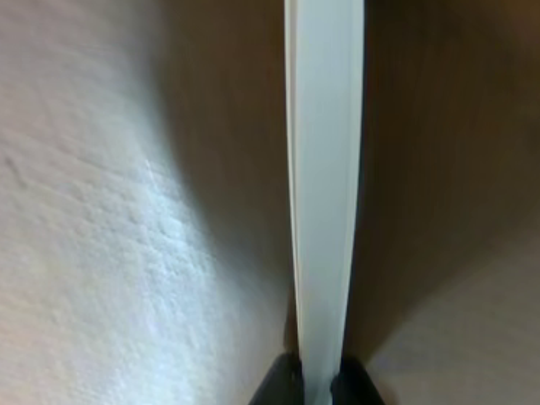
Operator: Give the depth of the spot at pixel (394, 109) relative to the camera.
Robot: ~64 mm
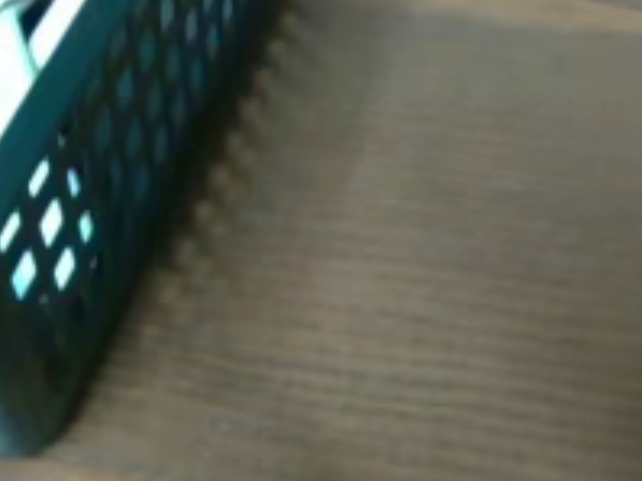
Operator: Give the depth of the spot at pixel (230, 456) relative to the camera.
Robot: ~226 mm
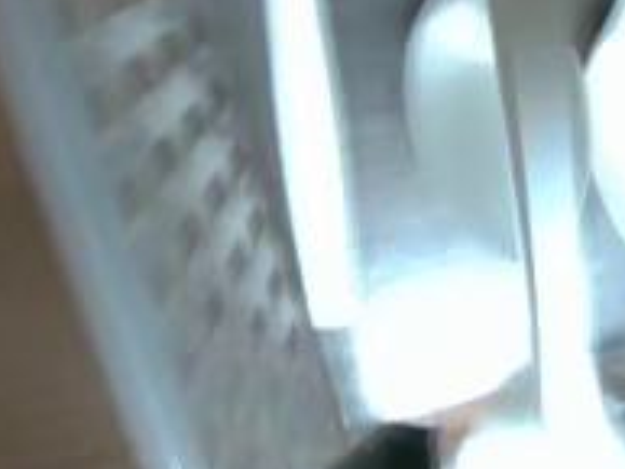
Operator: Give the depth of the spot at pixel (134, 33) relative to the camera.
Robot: ~176 mm
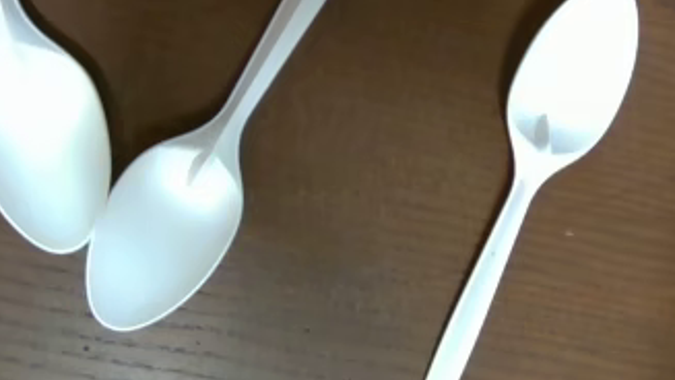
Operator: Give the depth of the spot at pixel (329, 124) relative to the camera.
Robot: ~218 mm
